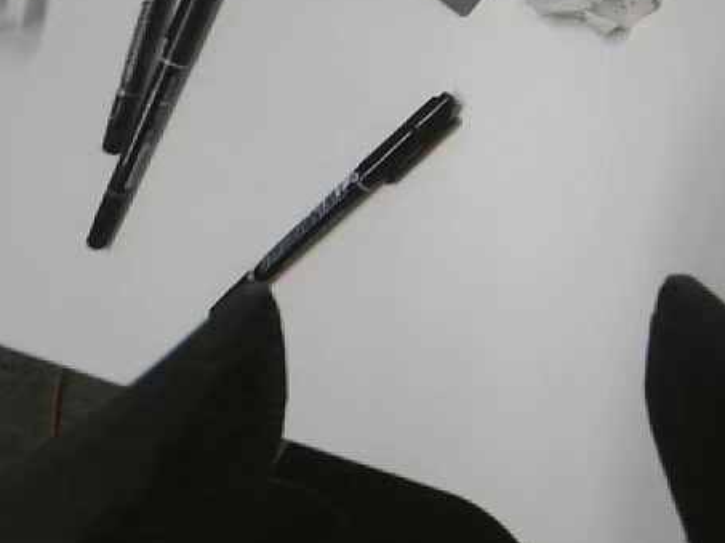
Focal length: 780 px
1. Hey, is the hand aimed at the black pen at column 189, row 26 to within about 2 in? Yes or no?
No.
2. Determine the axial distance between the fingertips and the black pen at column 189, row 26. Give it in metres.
0.229 m.
